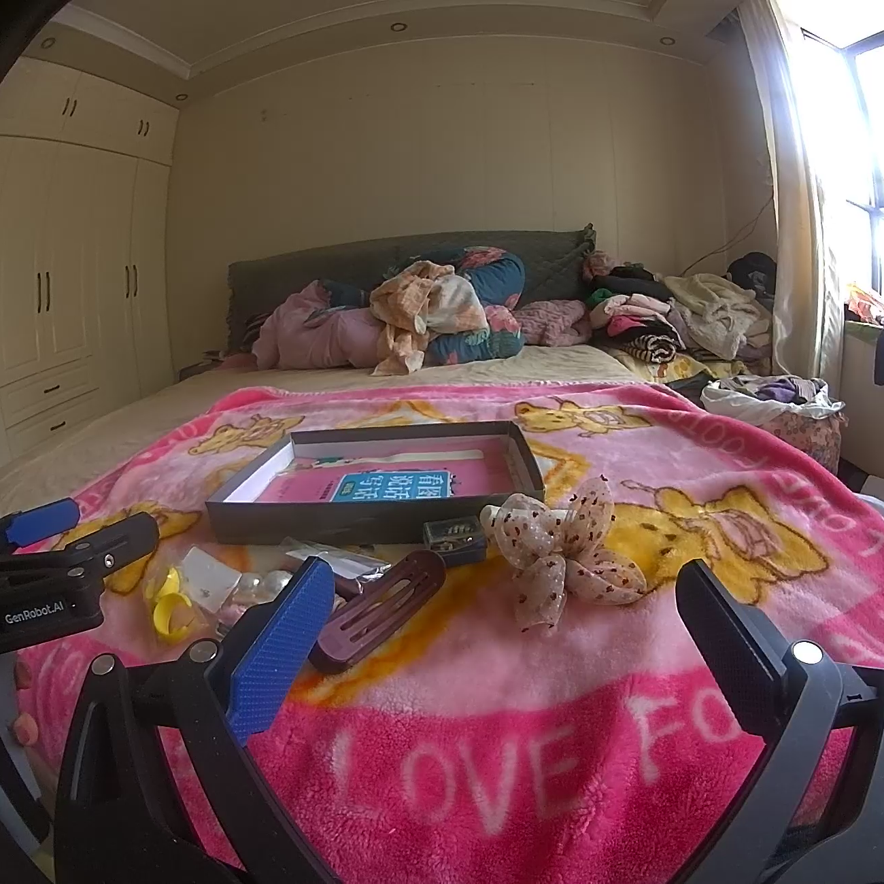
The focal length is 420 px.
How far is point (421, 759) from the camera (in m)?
0.15
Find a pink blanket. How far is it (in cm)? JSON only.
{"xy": [577, 742], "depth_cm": 16.2}
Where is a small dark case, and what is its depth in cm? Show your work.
Pixel: (455, 534)
Endpoints: (450, 519), (460, 565)
Span in pixels = sqrt((460 - 450)^2 + (565 - 519)^2) = 47 px
Real span: about 3.5 cm
Depth = focal length * real span / span in pixels = 420 * 3.5 / 47 = 31.3 cm
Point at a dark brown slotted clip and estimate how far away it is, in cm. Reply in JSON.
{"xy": [380, 609], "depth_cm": 24.0}
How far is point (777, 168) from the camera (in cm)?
129.0
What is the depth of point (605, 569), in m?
0.26
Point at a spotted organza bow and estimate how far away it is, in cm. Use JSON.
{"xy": [557, 551], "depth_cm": 27.0}
